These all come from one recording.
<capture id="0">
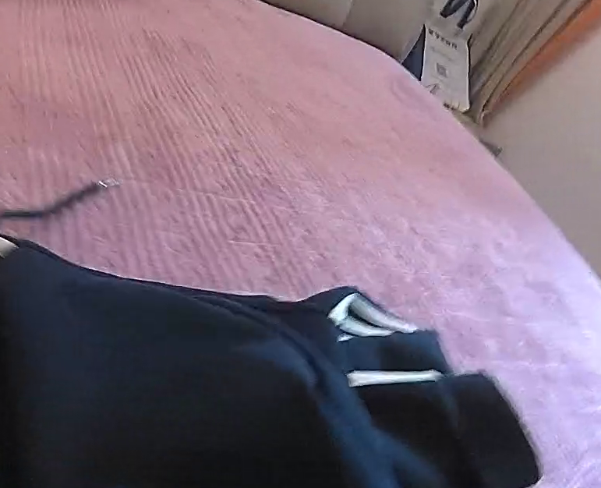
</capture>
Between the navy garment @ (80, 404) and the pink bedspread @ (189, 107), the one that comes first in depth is the navy garment.
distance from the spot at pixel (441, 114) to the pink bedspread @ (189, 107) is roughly 88.7 centimetres
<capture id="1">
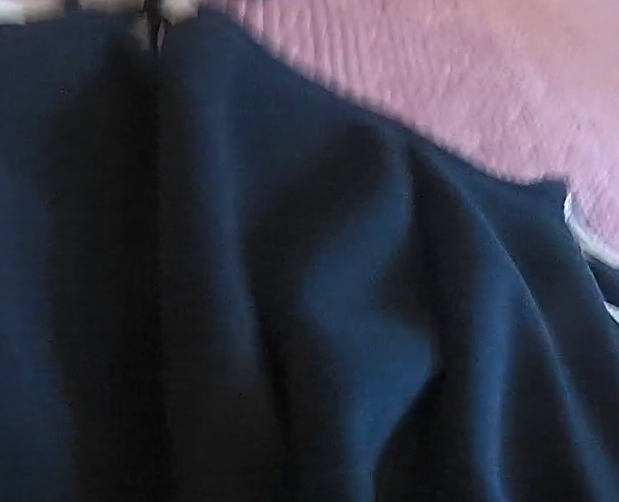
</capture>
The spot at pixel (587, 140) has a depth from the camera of 56.4 centimetres.
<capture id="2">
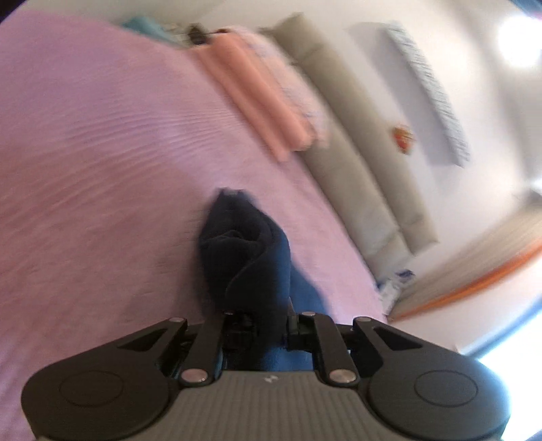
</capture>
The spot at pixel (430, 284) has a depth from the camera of 193.1 centimetres.
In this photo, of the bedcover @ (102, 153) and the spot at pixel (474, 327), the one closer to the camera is the bedcover @ (102, 153).
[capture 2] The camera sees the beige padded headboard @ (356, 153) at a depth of 152.4 centimetres.
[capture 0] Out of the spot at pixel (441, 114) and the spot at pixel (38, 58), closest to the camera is the spot at pixel (38, 58).
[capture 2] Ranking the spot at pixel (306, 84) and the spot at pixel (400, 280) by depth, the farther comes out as the spot at pixel (400, 280).
